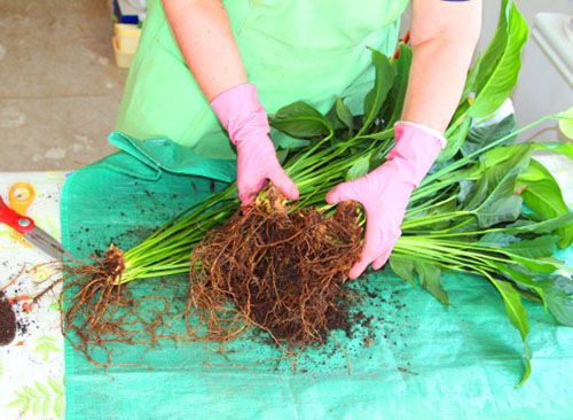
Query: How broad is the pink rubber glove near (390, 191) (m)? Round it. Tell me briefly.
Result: Something like 0.1 m.
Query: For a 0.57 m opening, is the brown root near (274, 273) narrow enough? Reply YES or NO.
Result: YES.
